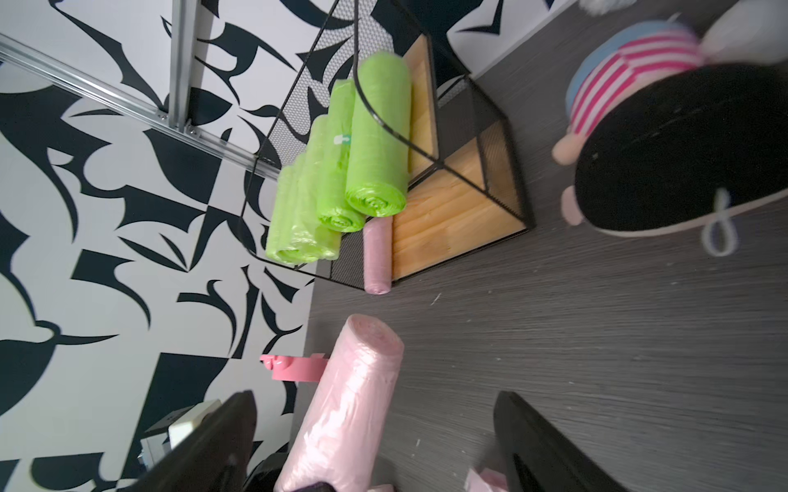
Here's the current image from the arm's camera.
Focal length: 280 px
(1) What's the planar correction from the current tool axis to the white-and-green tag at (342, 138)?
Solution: The gripper should go 38 millimetres to the left and 58 millimetres up.
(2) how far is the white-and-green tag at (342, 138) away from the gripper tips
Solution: About 229 millimetres straight-line.
